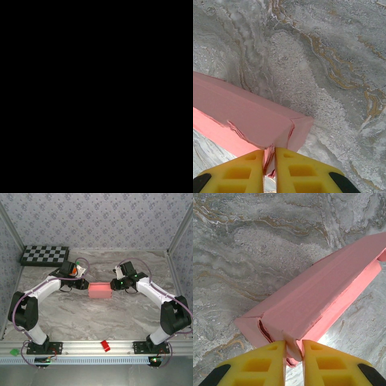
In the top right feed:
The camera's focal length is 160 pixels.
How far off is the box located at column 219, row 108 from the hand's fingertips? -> Roughly 51 millimetres.
